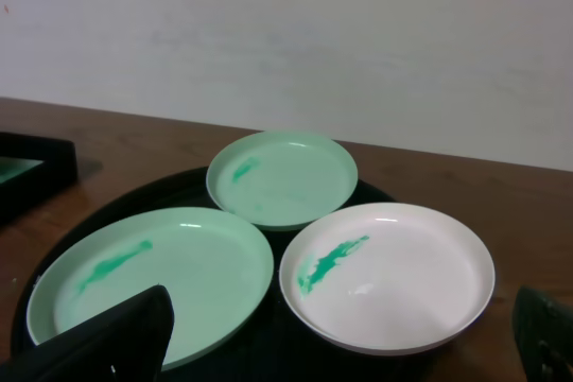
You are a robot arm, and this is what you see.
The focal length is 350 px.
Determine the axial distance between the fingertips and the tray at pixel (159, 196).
In the gripper's forward direction, the gap from the tips to the tray at pixel (159, 196) measures 11.6 inches.

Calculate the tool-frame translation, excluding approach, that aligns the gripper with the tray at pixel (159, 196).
To line the gripper up with the tray at pixel (159, 196) in its own frame, it should move 8.4 inches left and 4.2 inches down.

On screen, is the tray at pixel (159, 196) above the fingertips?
Yes.

